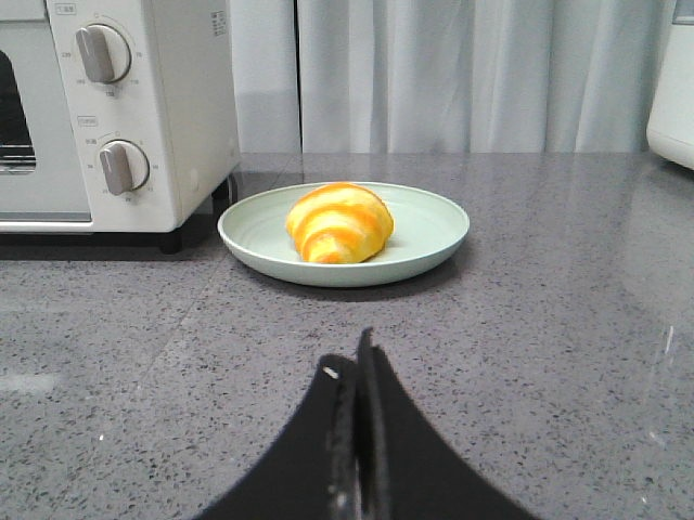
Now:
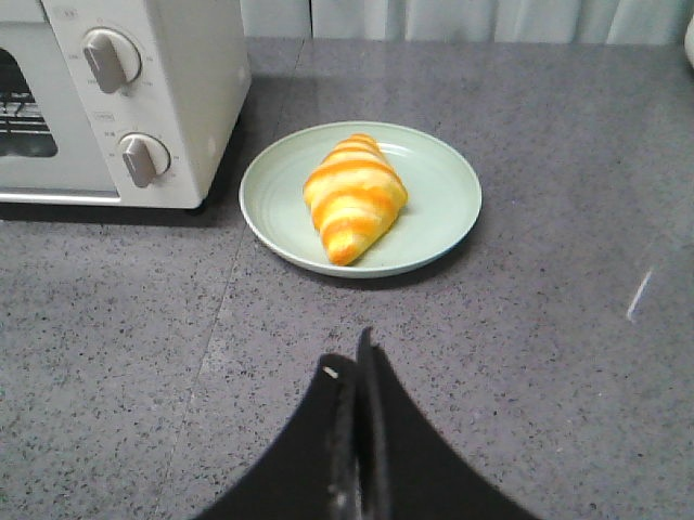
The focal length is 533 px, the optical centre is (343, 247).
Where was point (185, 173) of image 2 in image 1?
[163, 188]
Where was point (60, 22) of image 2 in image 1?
[58, 17]
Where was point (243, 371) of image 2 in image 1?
[203, 365]
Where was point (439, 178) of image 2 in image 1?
[425, 221]
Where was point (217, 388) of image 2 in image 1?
[170, 380]
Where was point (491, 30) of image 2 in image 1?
[467, 145]
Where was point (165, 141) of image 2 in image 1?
[146, 148]
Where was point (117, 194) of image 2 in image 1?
[90, 217]
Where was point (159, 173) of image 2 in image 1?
[136, 186]
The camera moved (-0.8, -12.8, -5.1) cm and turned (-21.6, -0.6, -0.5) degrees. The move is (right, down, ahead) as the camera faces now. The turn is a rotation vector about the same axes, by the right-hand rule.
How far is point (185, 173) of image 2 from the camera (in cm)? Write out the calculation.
Match in image 1: (163, 188)
Lens distortion: small
With the camera's turn undone = (163, 188) rotated by (21.6, 0.6, 0.5) degrees = (149, -37)
Parallax in y = -37 - 173 = -210 px
Pixels from centre = -37 - 247 = -284 px
Depth = (focal length × move down - pixels from centre × move ahead) / parallax = (533 × (-12.8) - (-284) × (-5.1)) / (-210) = (-6822.4 - 1448.4) / (-210) = -8270.8 / (-210) = 39.4 cm
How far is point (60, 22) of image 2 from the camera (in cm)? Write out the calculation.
Match in image 1: (58, 17)
Lens distortion: small
With the camera's turn undone = (58, 17) rotated by (21.6, 0.6, 0.5) degrees = (-14, -286)
Parallax in y = -286 - 22 = -308 px
Pixels from centre = -286 - 247 = -533 px
Depth = (focal length × move down - pixels from centre × move ahead) / parallax = (533 × (-12.8) - (-533) × (-5.1)) / (-308) = (-6822.4 - 2718.3) / (-308) = -9540.7 / (-308) = 31.0 cm
